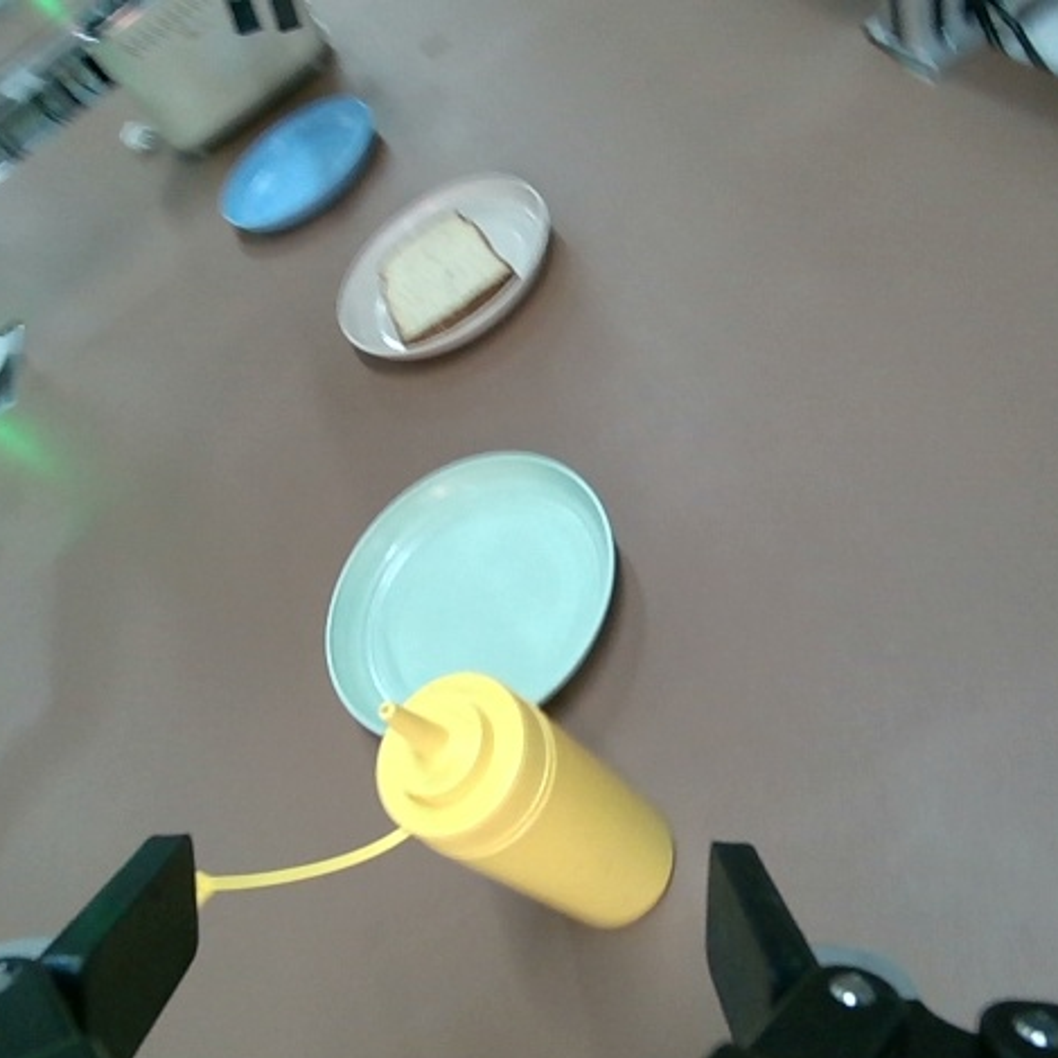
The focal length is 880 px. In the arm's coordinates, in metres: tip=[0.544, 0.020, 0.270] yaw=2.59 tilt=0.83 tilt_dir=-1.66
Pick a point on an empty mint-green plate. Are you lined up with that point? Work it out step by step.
Empty mint-green plate: at (470, 576)
Going straight down, the gripper lands at: (774, 1009)
Offset right in the picture ≈ -0.145 m
Offset up in the picture ≈ 0.257 m
Picture right, in the arm's axes = (cos(yaw), sin(yaw)) = (cos(2.59), sin(2.59)) = (-0.852, 0.524)
Picture up, in the arm's axes = (-sin(yaw), cos(yaw)) = (-0.524, -0.852)
Move = offset right × picture right + offset up × picture up = -0.145 × (-0.852, 0.524) + 0.257 × (-0.524, -0.852) = (-0.011, -0.295) m
New position = tip + move = (0.544, 0.020) + (-0.011, -0.295) = (0.533, -0.275) m
Length of the move = √((-0.011)² + (-0.295)²) = 0.295 m
Lined up (within 0.02 m)? 0.295 ≥ 0.02, so no
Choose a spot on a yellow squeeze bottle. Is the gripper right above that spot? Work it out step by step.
Yellow squeeze bottle: at (535, 801)
Going straight down, the gripper lands at: (774, 1009)
Offset right in the picture ≈ -0.040 m
Offset up in the picture ≈ 0.054 m
Picture right, in the arm's axes = (cos(yaw), sin(yaw)) = (cos(2.59), sin(2.59)) = (-0.852, 0.524)
Picture up, in the arm's axes = (-sin(yaw), cos(yaw)) = (-0.524, -0.852)
Move = offset right × picture right + offset up × picture up = -0.040 × (-0.852, 0.524) + 0.054 × (-0.524, -0.852) = (0.006, -0.067) m
New position = tip + move = (0.544, 0.020) + (0.006, -0.067) = (0.550, -0.047) m
Length of the move = √(0.006² + (-0.067)²) = 0.067 m
Lined up (within 0.02 m)? 0.067 ≥ 0.02, so no
